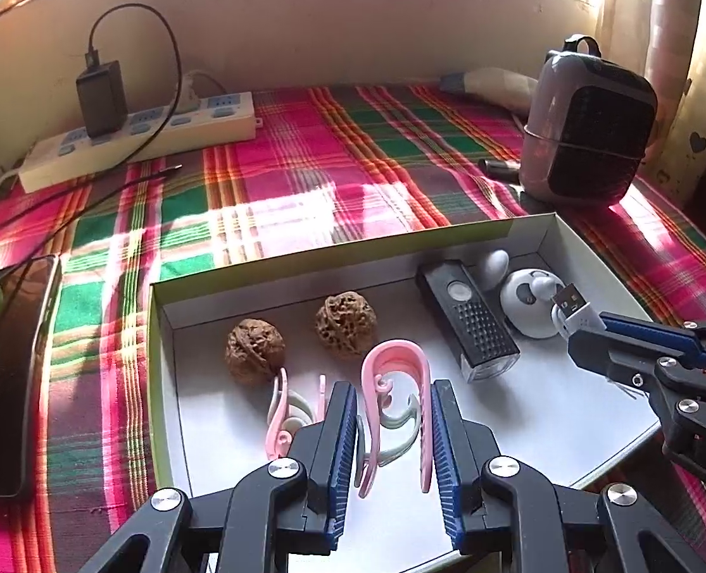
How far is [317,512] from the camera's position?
7.0 centimetres

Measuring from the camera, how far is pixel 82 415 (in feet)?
0.501

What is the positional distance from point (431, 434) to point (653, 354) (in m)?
0.092

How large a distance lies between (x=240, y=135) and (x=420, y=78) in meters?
0.290

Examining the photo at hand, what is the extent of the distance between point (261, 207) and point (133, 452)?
17.9 centimetres

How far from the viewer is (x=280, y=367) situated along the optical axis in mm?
163

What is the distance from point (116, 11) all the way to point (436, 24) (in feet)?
1.318

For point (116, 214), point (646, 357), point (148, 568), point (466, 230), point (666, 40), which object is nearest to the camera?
point (148, 568)

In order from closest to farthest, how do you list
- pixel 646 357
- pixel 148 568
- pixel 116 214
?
pixel 148 568, pixel 646 357, pixel 116 214

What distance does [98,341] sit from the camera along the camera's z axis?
18.1 cm

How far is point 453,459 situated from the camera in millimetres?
79

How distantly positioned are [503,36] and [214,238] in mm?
502

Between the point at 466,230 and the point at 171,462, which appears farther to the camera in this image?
the point at 466,230

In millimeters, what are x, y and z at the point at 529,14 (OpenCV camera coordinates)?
(251, -412, 436)

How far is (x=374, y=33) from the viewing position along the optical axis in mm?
422

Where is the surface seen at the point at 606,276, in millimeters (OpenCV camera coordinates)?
(147, -6, 193)

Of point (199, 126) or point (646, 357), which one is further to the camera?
point (199, 126)

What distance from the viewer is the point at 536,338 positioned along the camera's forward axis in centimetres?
19.7

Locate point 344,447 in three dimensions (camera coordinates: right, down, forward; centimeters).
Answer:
(-0.3, 3.9, 8.9)

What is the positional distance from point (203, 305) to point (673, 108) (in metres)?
0.560

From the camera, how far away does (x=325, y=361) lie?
0.601ft

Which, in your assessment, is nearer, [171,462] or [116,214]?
[171,462]

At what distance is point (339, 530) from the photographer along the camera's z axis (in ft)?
0.231
